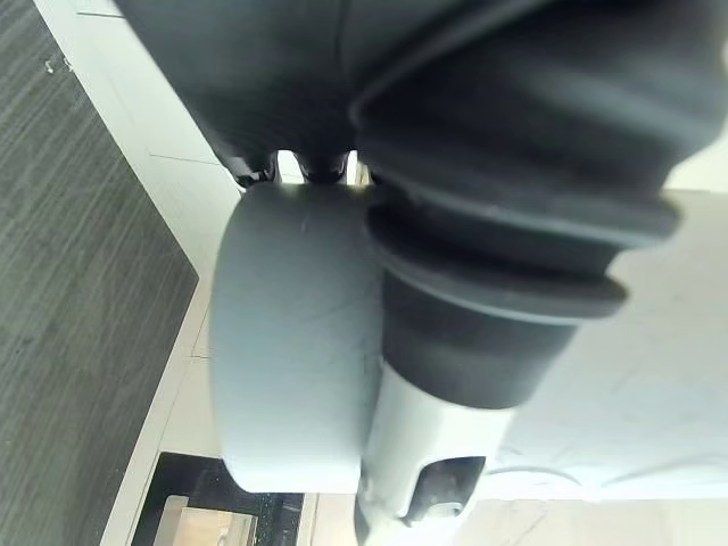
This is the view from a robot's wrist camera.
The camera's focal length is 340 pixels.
Query: How far from the camera would you say the spot at pixel x=262, y=466 is?
Result: around 90 mm
Query: Can you estimate how far the spot at pixel x=151, y=438 is from the spot at pixel x=540, y=425?
Result: around 1646 mm
Query: What's the camera's distance to the spot at pixel x=540, y=425?
Result: around 90 mm
